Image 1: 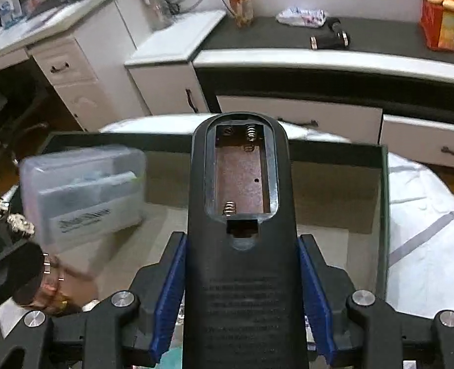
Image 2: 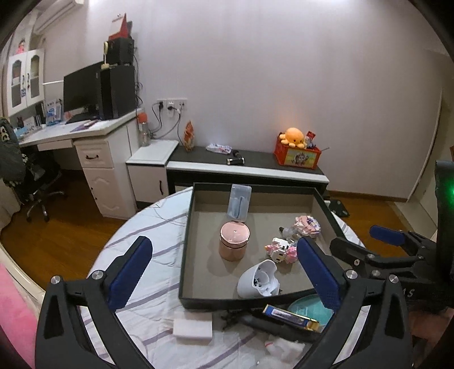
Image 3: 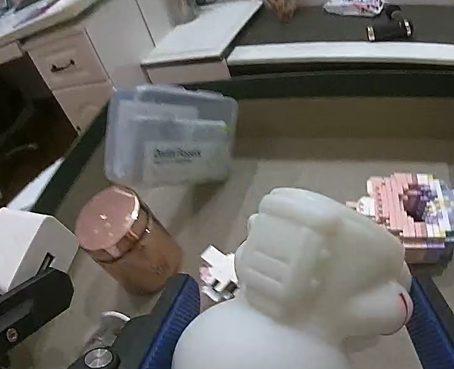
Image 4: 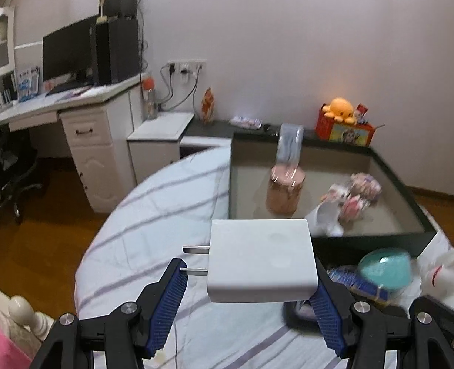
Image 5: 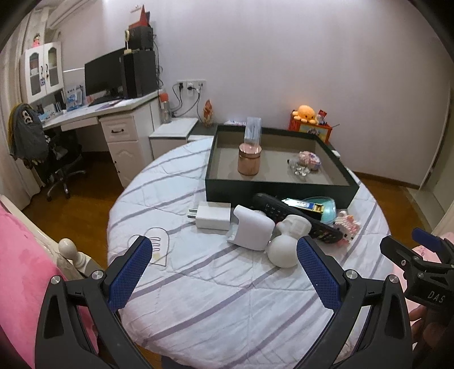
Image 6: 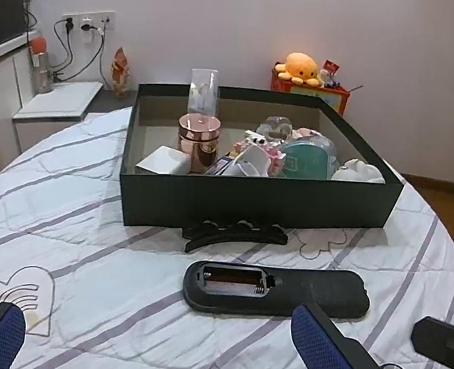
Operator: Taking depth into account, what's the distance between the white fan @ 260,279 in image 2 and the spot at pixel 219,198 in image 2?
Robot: Estimated: 20.0 cm.
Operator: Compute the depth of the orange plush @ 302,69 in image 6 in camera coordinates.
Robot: 128.7 cm or so.
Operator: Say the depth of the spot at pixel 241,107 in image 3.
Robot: Roughly 28.1 cm from the viewpoint.
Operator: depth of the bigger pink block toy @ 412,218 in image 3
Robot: Depth: 18.0 cm.
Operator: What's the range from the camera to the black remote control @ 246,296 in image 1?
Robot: I'd say 9.6 cm.
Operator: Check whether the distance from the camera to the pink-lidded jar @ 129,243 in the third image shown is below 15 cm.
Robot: No
